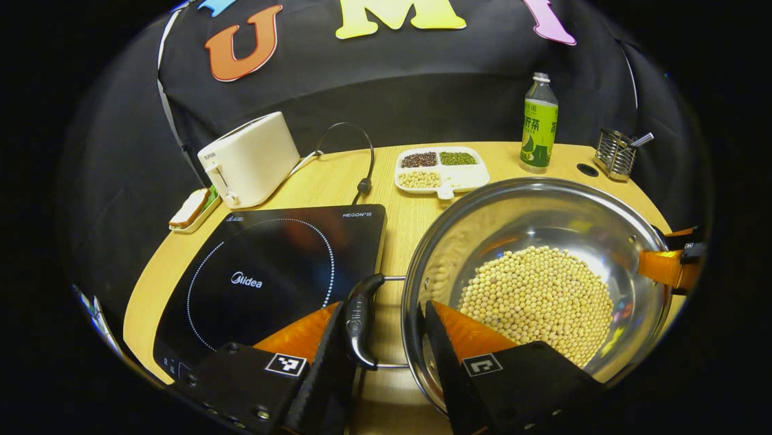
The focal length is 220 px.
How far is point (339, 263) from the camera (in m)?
0.18
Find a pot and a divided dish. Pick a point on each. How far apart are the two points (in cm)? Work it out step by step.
Pot: at (538, 215), depth ~ 19.6 cm
Divided dish: at (441, 168), depth ~ 34.2 cm
Offset in the image plane ~ 11.4 cm
Depth offset = 34.2 - 19.6 = 14.6 cm
Straight-line distance = sqrt(offset in the image plane**2 + depth offset**2) = sqrt(11.4**2 + 14.6**2) = 18.5 cm
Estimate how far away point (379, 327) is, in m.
0.17
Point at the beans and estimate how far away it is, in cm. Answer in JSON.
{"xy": [538, 299], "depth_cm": 15.5}
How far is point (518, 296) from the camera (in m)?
0.16
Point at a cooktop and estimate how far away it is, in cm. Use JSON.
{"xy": [269, 271], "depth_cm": 17.8}
